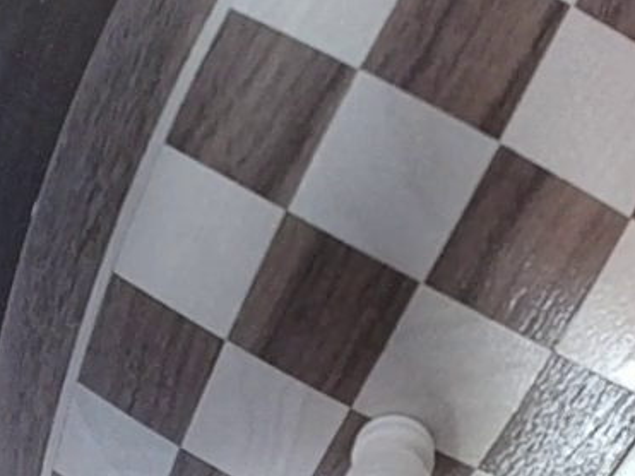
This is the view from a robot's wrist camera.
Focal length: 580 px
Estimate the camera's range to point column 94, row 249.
Roughly 0.123 metres.
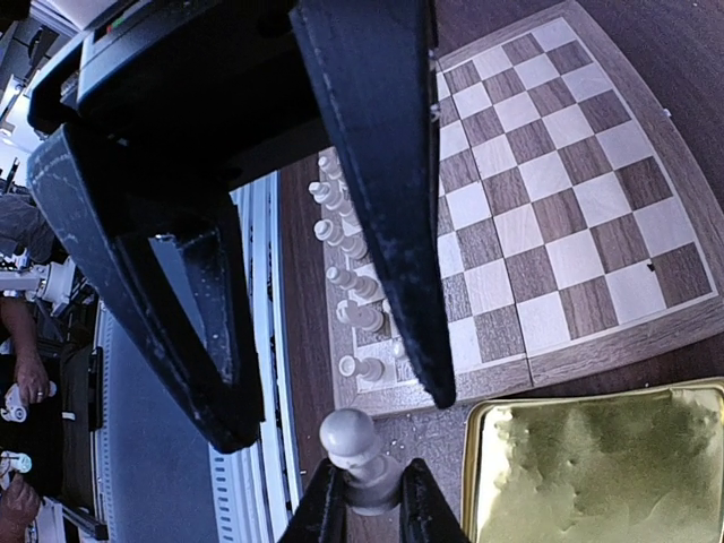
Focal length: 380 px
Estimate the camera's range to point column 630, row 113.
Roughly 0.201 metres.
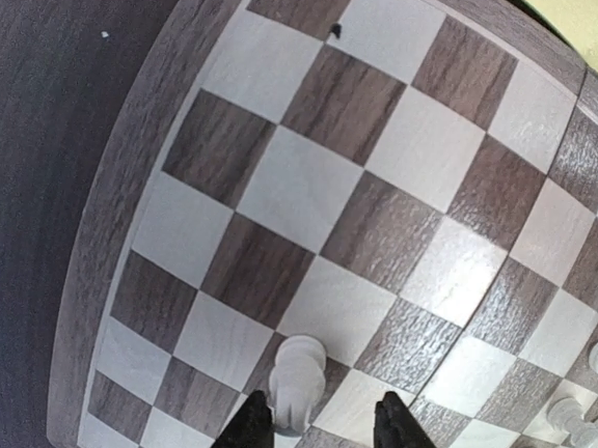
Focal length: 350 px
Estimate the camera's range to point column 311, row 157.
Roughly 0.106 metres.
